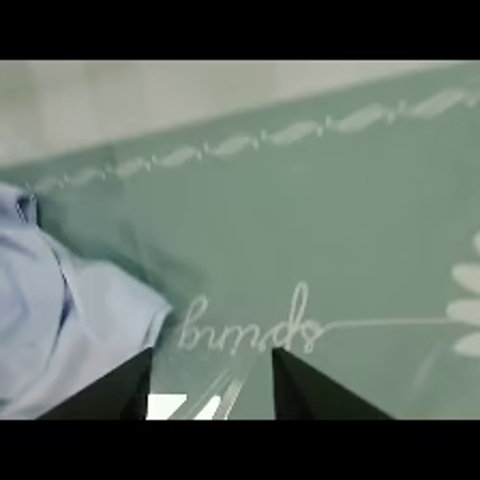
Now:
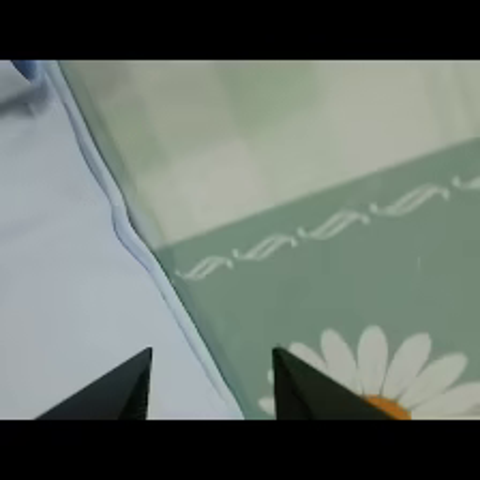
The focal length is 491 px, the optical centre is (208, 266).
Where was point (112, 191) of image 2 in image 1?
out of view
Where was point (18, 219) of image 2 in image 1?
out of view
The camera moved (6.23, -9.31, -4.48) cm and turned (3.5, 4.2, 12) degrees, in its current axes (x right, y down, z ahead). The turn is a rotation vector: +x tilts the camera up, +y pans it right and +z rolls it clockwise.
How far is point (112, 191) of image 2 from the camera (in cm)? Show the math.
Same point in image 1: out of view, so can't triangulate
Depth ≈ 28.9 cm
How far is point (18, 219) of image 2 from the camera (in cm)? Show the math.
Same point in image 1: out of view, so can't triangulate
Depth ≈ 31.3 cm
